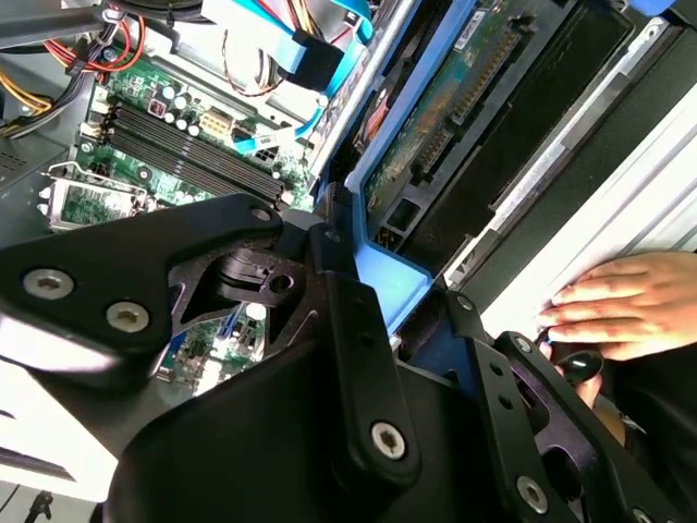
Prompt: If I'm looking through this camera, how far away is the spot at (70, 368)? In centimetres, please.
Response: Roughly 6.1 cm.

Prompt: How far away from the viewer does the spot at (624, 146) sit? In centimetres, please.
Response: Roughly 16.9 cm.

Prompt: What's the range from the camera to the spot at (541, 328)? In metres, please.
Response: Roughly 0.442 m.

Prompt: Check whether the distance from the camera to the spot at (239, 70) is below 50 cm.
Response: Yes.

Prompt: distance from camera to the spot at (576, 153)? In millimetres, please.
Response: Roughly 172 mm.

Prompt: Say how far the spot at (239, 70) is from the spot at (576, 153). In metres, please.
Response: Roughly 0.234 m.

